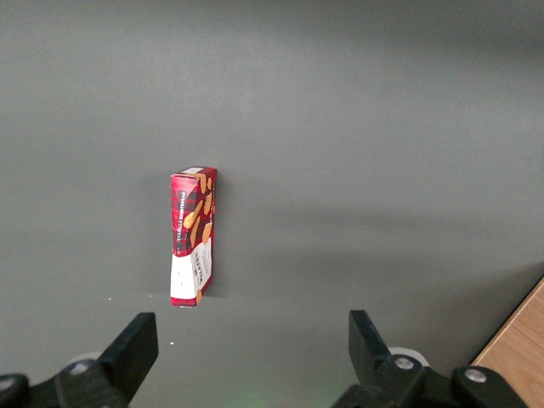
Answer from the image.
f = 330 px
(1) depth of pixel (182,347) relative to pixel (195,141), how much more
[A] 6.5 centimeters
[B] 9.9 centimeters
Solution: [B]
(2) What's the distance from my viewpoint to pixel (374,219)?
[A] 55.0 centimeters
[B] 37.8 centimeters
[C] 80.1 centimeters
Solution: [A]
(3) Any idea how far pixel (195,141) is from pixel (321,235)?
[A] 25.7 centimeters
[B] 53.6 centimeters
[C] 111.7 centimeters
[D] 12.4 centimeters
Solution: [A]
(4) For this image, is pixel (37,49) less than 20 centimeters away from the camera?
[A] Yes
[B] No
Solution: [B]
